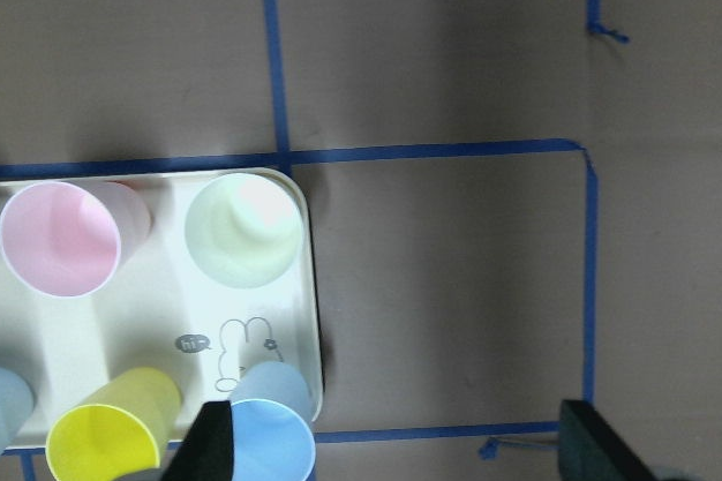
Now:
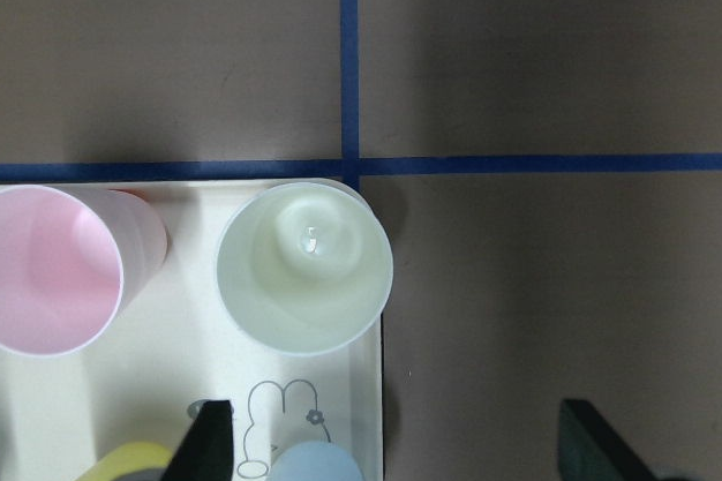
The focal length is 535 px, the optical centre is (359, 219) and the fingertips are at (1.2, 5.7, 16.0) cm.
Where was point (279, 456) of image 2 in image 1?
[245, 373]
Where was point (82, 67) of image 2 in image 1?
[77, 91]
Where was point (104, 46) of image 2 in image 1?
[92, 74]
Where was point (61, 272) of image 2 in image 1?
[73, 243]
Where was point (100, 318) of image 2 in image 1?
[104, 274]
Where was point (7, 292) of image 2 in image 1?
[36, 256]
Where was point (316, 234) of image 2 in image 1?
[259, 208]
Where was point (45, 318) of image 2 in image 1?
[64, 273]
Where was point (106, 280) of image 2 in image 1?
[107, 247]
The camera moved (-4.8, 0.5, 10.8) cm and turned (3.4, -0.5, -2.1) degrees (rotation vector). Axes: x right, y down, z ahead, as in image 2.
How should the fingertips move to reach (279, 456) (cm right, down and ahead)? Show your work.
In image 1: (245, 373)
Lens distortion: small
With the camera's turn undone = (245, 373) rotated by (-3.4, 0.5, 2.1) degrees = (242, 403)
Shift in y = 403 - 456 = -53 px
Pixels from centre = 403 - 219 = 184 px
Depth = (focal length · move down - pixels from centre · move ahead) / shift = (535 · 0.5 - 184 · 10.8) / (-53) = (267.5 - 1987.2) / (-53) = -1719.7 / (-53) = 32.4 cm
Right of the camera = (x - centre x) · depth / focal length = (279 - 359) · 32.4 / 535 = -4.8 cm
Down from the camera = (y - centre y) · depth / focal length = (456 - 219) · 32.4 / 535 = 14.4 cm
From the fingertips = (right, down, depth) - fingertips = (-4.8, 14.4, 32.4) - (1.2, 5.7, 16.0) = (-6.0, 8.7, 16.4) cm
Would the fingertips close on that exact spot? no
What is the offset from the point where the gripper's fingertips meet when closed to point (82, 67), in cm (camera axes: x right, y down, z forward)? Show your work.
In image 1: (77, 91)
Lens distortion: small
With the camera's turn undone = (77, 91) rotated by (-3.4, 0.5, 2.1) degrees = (91, 115)
Shift in y = 115 - 67 = 48 px
Pixels from centre = 115 - 219 = -104 px
Depth = (focal length · move down - pixels from centre · move ahead) / shift = (535 · 0.5 - (-104) · 10.8) / 48 = (267.5 - (-1123.2)) / 48 = 1390.7 / 48 = 29.0 cm
Right of the camera = (x - centre x) · depth / focal length = (82 - 359) · 29.0 / 535 = -15.0 cm
Down from the camera = (y - centre y) · depth / focal length = (67 - 219) · 29.0 / 535 = -8.2 cm
From the fingertips = (right, down, depth) - fingertips = (-15.0, -8.2, 29.0) - (1.2, 5.7, 16.0) = (-16.2, -13.9, 13.0) cm
Would the fingertips close on that exact spot? no
